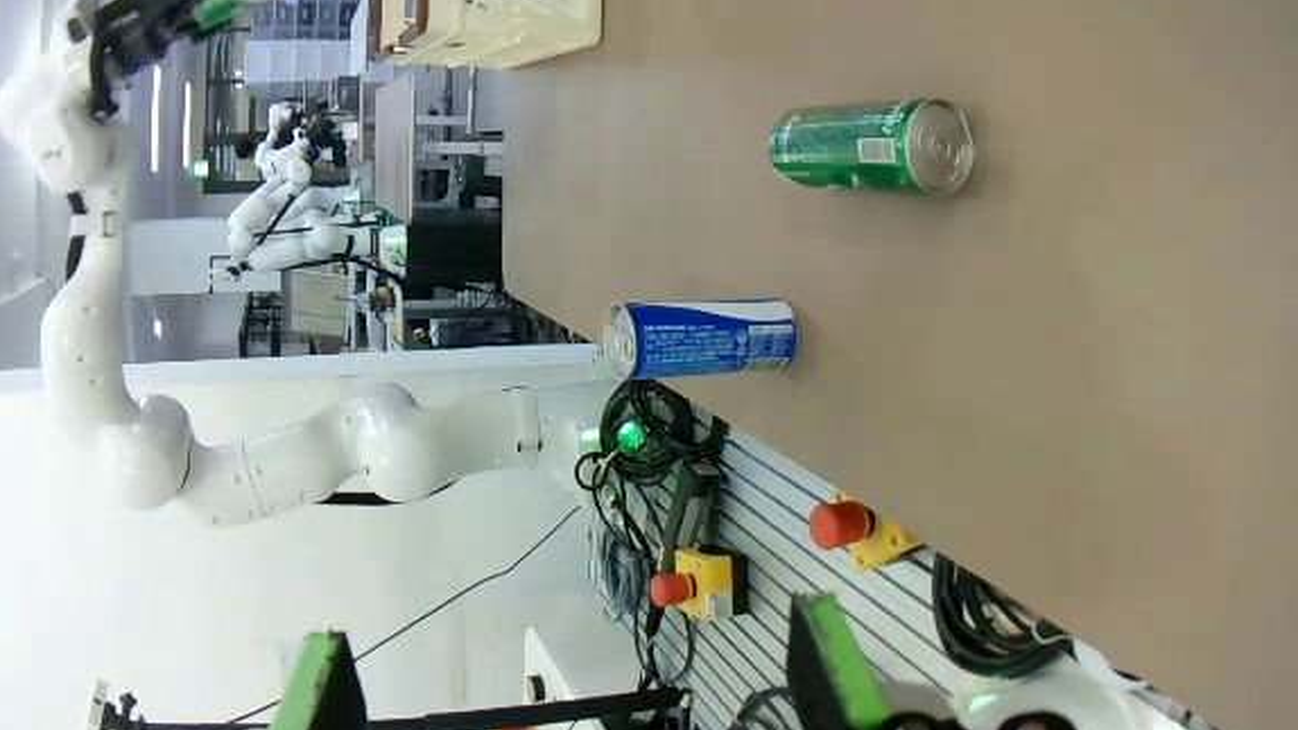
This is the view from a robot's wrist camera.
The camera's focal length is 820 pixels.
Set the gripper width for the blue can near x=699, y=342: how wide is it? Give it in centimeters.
4.9 centimeters
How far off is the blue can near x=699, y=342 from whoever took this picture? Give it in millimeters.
544 millimeters
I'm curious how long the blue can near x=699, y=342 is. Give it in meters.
0.138 meters
